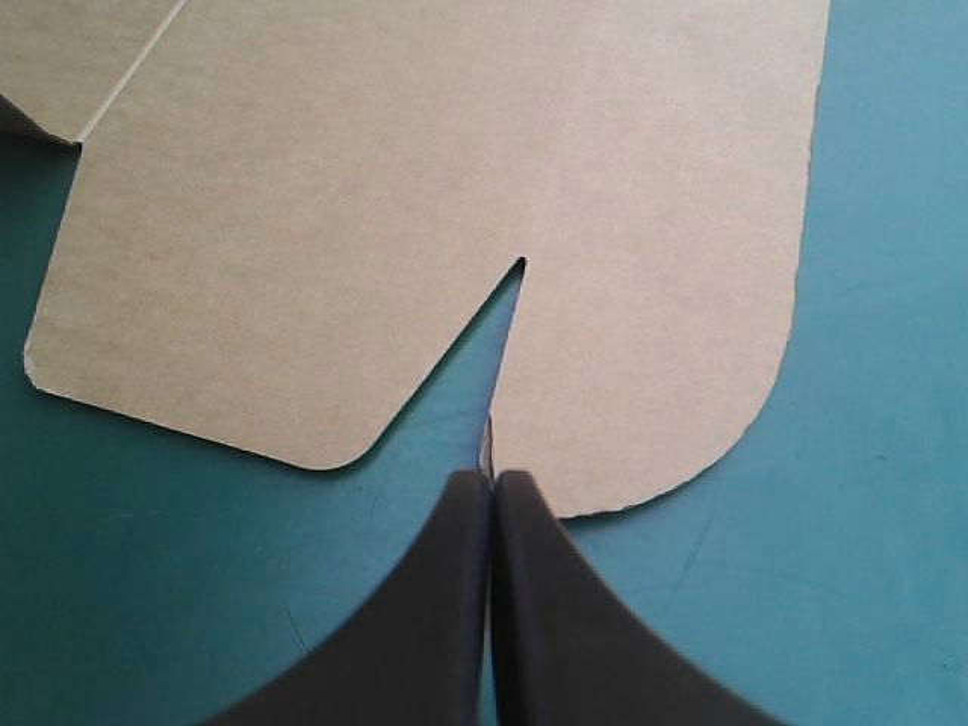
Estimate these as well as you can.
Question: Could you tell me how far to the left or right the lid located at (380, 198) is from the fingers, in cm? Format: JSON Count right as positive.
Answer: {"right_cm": -4.0}

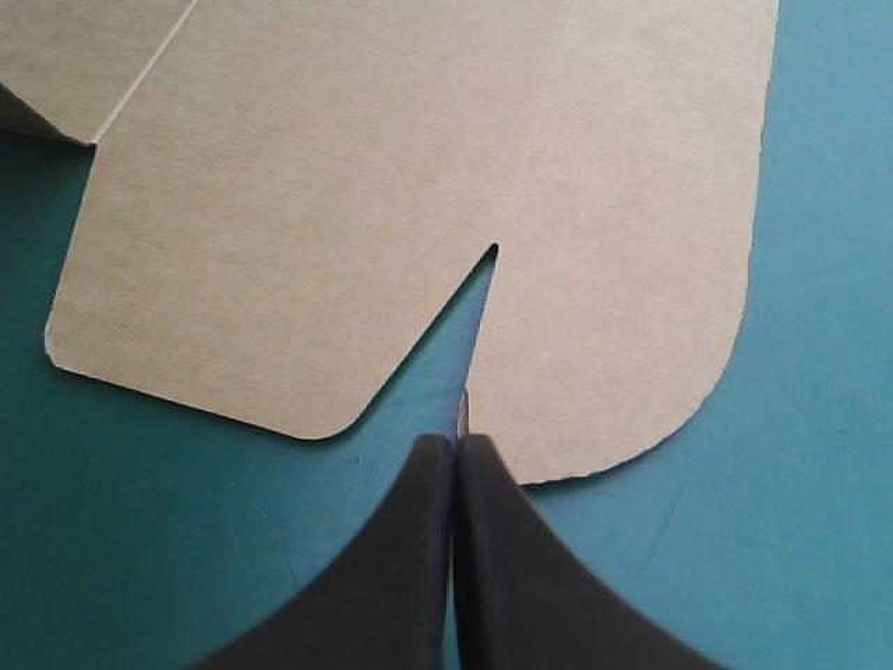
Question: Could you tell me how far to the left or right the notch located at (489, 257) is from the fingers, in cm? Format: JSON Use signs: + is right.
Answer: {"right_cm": 1.6}

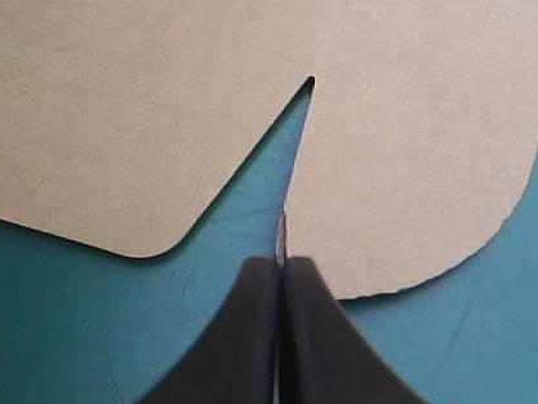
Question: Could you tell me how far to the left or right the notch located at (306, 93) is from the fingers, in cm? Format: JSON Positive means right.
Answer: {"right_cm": 1.3}

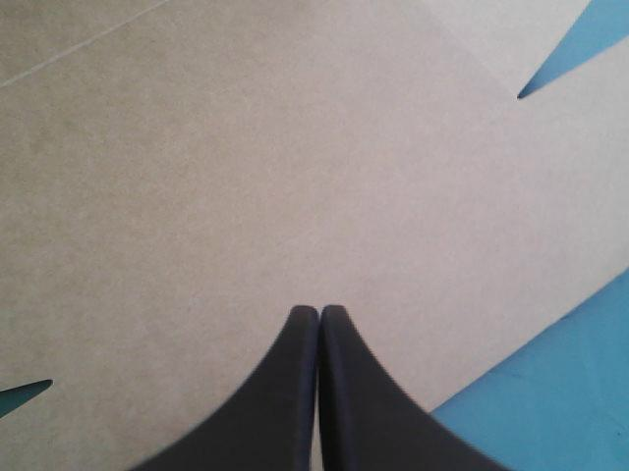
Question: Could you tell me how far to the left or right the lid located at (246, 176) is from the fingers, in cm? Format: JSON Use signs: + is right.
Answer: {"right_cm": -4.0}

